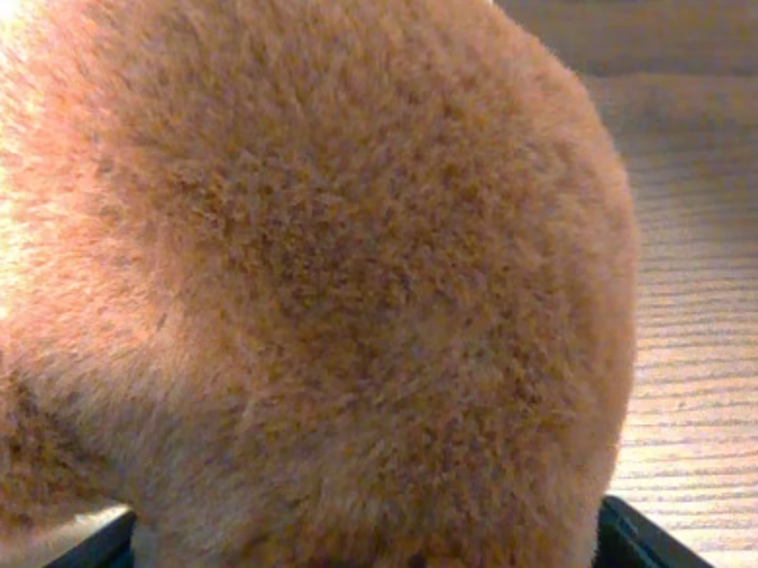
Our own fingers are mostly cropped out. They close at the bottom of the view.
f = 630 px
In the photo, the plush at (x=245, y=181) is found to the left of the gripper.
